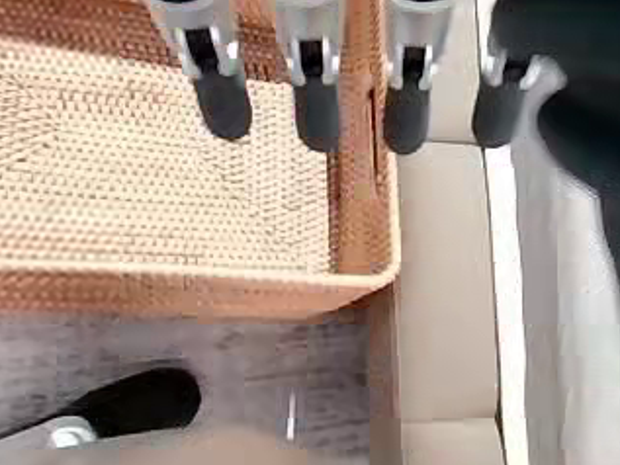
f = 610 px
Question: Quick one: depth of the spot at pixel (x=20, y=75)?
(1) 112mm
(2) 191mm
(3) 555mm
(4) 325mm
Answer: (3)

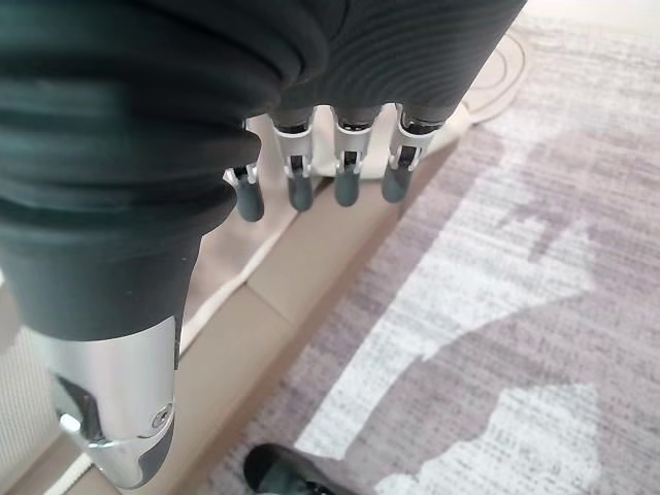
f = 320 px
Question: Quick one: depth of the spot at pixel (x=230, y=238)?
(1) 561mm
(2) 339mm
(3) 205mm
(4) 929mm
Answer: (2)

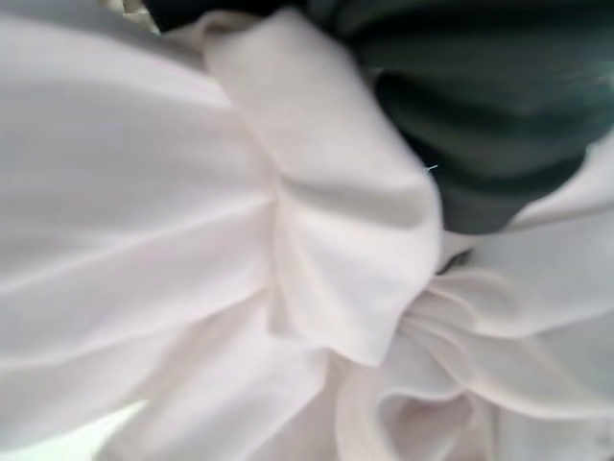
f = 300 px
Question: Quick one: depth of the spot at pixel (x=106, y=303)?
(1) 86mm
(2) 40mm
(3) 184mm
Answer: (1)

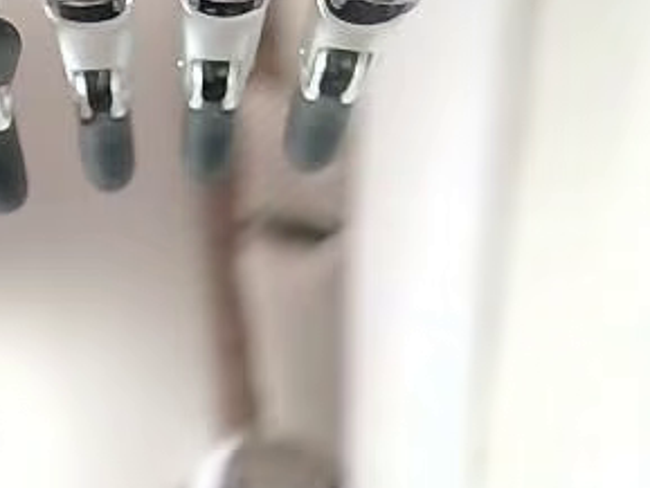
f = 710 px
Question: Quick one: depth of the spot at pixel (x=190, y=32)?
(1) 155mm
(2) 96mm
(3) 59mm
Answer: (1)

